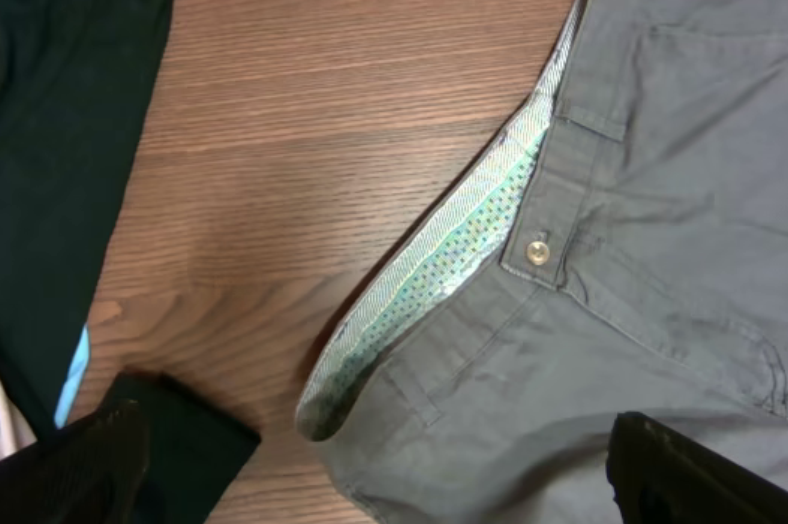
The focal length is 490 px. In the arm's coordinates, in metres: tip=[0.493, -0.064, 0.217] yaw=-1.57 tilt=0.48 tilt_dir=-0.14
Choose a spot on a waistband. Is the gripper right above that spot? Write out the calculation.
Waistband: pixel (537, 253)
Going straight down, the gripper lands at: (353, 318)
Offset right in the picture ≈ 0.121 m
Offset up in the picture ≈ 0.042 m
Picture right, in the arm's axes = (cos(yaw), sin(yaw)) = (cos(-1.57), sin(-1.57)) = (0.001, -1.000)
Picture up, in the arm's axes = (-sin(yaw), cos(yaw)) = (1.000, 0.001)
Move = offset right × picture right + offset up × picture up = 0.121 × (0.001, -1.000) + 0.042 × (1.000, 0.001) = (0.042, -0.121) m
New position = tip + move = (0.493, -0.064) + (0.042, -0.121) = (0.535, -0.185) m
Length of the move = √(0.042² + (-0.121)²) = 0.128 m
Lined up (within 0.02 m)? 0.128 ≥ 0.02, so no
